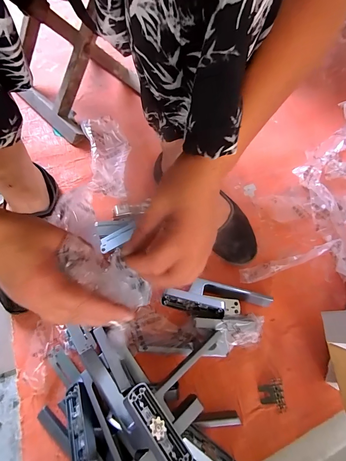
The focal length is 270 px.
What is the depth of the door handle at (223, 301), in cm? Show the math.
Edges: (161, 303), (272, 298)
True span ≈ 18.0 cm
Span in pixels = √((272 - 161)² + (303 - 298)²) = 111 px
Depth = focal length · true span / span in pixels = 270 · 18.0 / 111 = 43.8 cm
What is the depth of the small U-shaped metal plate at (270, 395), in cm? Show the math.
Edges: (279, 378), (280, 411)
True span ≈ 4.9 cm
Span in pixels = √((280 - 279)² + (411 - 378)²) = 33 px
Depth = focal length · true span / span in pixels = 270 · 4.9 / 33 = 40.1 cm
